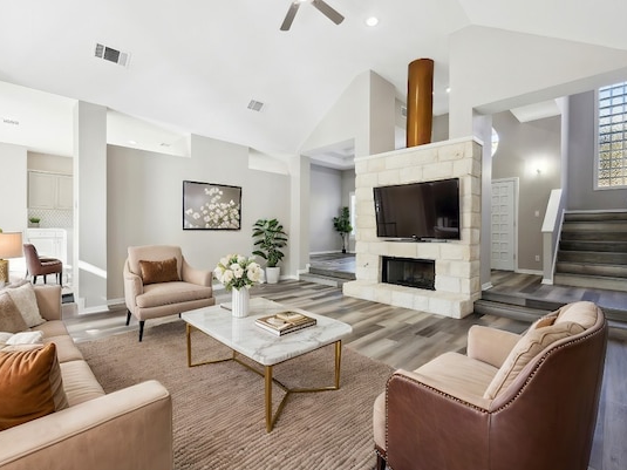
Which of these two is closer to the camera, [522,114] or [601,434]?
[601,434]

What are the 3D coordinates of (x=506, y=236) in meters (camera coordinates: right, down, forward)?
(4.20, 0.02, 6.82)

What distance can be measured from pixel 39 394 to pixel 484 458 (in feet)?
4.80

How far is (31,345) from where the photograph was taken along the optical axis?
1.17m

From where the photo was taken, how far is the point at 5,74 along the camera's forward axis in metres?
3.59

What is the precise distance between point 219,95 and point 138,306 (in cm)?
337

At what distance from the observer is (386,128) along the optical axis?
5.60 m

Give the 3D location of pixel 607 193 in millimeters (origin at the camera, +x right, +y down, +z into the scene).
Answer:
(6624, -928, 7062)

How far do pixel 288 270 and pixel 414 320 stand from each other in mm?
3528

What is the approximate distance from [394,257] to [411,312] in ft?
3.37

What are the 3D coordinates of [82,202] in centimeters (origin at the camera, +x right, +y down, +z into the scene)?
(-309, -44, 420)

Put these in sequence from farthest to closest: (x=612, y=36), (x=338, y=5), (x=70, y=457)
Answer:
1. (x=338, y=5)
2. (x=612, y=36)
3. (x=70, y=457)

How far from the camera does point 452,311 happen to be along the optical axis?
4.05 meters

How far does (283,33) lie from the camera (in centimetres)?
425

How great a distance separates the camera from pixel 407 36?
4.39m

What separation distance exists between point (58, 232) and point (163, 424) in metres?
7.10

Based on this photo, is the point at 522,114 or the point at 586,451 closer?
the point at 586,451

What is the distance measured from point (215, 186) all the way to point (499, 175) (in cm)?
607

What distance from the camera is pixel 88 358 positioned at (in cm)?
281

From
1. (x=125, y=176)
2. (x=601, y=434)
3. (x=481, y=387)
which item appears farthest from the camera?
(x=125, y=176)

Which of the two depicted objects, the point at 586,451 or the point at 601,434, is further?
the point at 601,434

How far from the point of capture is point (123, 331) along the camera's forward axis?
355 cm

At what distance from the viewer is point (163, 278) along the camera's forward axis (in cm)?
380
